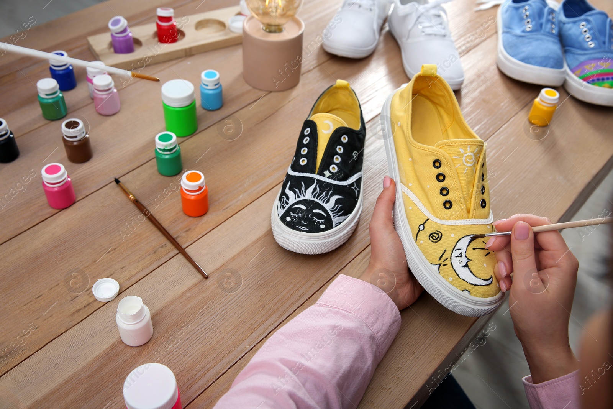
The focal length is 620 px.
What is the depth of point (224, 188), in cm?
70.7
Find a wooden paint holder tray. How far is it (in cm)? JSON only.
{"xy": [161, 52], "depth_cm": 84.1}
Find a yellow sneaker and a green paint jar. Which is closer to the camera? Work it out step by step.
Yellow sneaker: pixel (440, 194), depth ≈ 61.2 cm
Green paint jar: pixel (179, 107), depth ≈ 72.4 cm
Comparison: 61.2 < 72.4
Closer: yellow sneaker
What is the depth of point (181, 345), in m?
0.577
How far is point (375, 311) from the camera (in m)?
0.563
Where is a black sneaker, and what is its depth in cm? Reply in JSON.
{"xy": [323, 176], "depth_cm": 64.3}
